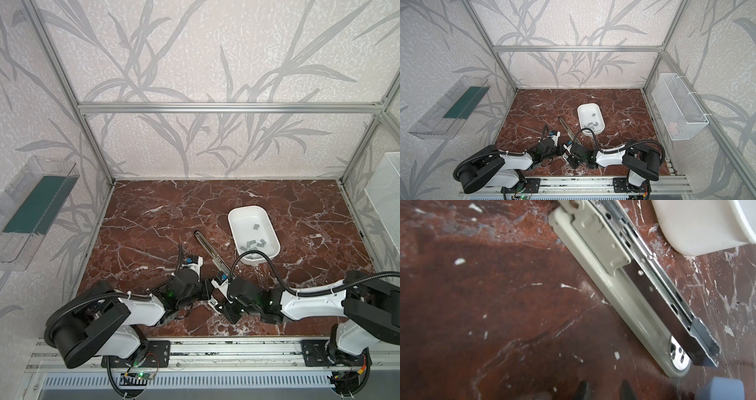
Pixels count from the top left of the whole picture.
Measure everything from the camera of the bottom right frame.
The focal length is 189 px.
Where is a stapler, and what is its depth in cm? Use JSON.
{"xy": [627, 279], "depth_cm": 12.7}
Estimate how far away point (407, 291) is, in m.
0.070
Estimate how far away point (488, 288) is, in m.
0.086
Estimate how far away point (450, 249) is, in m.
0.080
